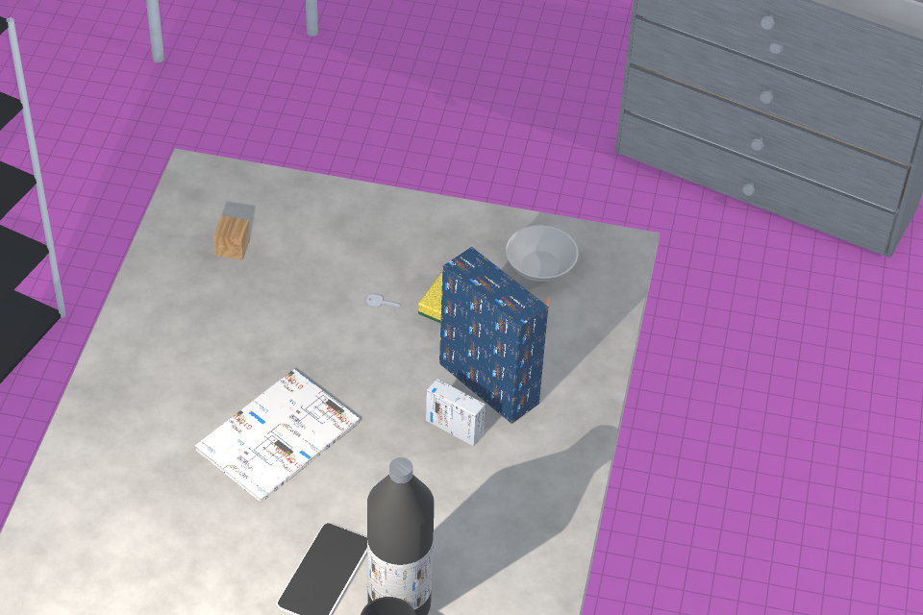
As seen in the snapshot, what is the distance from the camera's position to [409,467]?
8.351 feet

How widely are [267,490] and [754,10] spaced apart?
165.3 cm

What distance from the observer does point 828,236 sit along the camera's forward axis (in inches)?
175.68

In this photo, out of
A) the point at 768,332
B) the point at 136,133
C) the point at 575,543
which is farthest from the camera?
the point at 136,133

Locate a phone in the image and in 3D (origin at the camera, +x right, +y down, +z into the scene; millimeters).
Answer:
(324, 572), at (-192, 371, 2797)

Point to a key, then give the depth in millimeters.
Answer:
(379, 301), 3147 millimeters

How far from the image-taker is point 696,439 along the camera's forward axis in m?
4.067

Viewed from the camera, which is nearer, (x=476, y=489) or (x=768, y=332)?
(x=476, y=489)

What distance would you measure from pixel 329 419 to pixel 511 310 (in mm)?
340

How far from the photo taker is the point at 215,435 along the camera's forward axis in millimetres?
2949

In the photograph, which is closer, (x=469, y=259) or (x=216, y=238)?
(x=469, y=259)

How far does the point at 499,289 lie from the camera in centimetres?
287.4

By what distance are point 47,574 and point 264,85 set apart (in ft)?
7.059

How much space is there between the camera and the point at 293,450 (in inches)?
115.59

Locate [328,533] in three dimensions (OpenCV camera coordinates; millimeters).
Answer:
(-190, 322, 2841)

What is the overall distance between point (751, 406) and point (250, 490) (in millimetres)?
1539

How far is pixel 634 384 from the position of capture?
4.158 meters

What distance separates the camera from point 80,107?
467.0cm

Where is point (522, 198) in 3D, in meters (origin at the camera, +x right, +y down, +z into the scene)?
(0.138, -0.247, 4.514)
